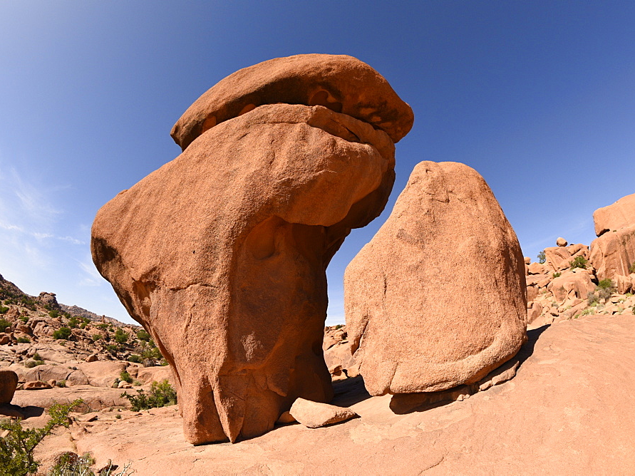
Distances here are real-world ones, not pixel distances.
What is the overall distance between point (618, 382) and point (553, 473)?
1.39 metres

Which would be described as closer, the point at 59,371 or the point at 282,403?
the point at 282,403

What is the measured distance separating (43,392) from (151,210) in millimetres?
8646

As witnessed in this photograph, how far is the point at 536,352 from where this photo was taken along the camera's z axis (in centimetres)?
440

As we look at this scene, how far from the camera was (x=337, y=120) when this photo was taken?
6.51m

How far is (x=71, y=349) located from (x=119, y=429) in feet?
48.6

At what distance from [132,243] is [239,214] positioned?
220 centimetres

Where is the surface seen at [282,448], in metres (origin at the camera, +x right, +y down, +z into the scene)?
(-0.42, 2.54, 4.49)

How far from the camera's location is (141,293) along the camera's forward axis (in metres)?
6.41

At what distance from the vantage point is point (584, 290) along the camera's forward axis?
18093mm

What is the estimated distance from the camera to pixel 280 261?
241 inches

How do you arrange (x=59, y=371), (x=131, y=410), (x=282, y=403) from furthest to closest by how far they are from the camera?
(x=59, y=371)
(x=131, y=410)
(x=282, y=403)

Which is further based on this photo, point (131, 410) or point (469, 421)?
point (131, 410)

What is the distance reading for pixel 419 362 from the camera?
4.39 metres

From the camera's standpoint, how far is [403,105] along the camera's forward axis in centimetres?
740

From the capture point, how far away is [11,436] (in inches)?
216

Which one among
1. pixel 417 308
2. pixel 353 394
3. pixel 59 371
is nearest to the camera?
pixel 417 308

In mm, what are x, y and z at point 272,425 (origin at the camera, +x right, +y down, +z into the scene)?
(-652, 2747, 5465)

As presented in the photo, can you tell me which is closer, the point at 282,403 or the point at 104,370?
the point at 282,403

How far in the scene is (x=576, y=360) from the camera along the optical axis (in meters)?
3.95

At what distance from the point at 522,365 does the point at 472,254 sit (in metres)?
1.45

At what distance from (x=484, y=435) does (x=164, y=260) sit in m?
4.87

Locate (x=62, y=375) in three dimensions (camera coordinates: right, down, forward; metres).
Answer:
(-9.35, 5.03, 14.00)
